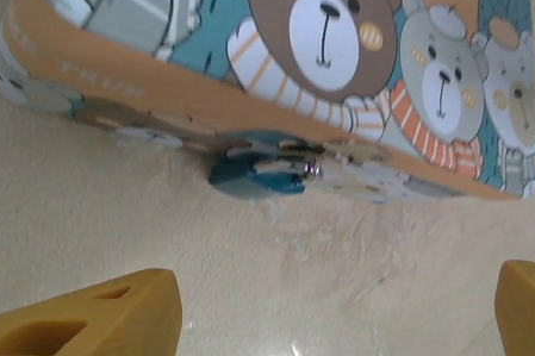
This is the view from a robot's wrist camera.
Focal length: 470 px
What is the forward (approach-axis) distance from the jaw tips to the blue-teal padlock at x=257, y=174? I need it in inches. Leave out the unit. 2.2
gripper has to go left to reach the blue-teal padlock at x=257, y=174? yep
